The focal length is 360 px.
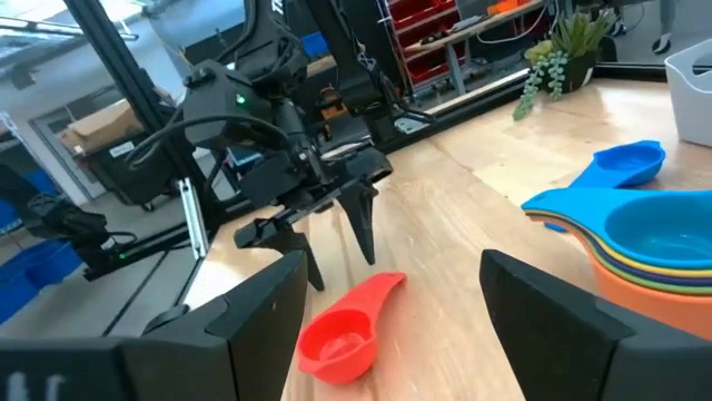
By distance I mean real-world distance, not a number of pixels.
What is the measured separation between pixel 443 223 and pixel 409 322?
142 mm

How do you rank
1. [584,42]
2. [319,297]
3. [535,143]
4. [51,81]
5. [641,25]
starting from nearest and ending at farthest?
[319,297] → [535,143] → [584,42] → [641,25] → [51,81]

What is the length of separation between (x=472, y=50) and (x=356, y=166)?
3425 millimetres

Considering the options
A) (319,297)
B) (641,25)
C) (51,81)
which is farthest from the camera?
(51,81)

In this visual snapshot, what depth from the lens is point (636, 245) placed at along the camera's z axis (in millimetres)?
213

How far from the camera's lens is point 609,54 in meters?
0.642

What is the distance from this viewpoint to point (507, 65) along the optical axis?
3.375 metres

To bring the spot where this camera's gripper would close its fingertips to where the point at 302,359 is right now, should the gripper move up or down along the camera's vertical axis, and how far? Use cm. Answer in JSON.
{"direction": "down", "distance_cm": 9.0}

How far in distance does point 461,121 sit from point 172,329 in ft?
2.185

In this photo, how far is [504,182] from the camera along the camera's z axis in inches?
16.74

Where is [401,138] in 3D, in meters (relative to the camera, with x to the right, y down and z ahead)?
(0.081, -0.118, 0.665)

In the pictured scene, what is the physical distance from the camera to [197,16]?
13.996 feet

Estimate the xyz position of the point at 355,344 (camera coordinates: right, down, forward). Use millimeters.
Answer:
(-1, 109, 278)

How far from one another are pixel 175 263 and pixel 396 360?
0.465 metres

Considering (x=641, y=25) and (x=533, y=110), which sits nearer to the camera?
(x=533, y=110)

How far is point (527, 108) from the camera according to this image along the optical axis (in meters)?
0.589

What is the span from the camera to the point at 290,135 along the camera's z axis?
1.177ft

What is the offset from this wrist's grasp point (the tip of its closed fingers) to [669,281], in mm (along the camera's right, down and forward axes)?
(140, 19, 63)

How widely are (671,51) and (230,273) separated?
3512mm

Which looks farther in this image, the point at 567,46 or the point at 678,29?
the point at 678,29

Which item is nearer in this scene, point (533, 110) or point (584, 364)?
point (584, 364)

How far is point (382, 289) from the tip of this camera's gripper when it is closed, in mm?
206

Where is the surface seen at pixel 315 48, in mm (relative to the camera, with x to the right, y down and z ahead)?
(-318, -1179, 2746)

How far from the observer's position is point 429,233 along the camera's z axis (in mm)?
391

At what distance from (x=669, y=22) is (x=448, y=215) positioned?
3.707m

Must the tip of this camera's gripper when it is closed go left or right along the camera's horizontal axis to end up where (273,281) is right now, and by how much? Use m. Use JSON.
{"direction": "left", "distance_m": 0.030}

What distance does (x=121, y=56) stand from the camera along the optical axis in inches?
21.69
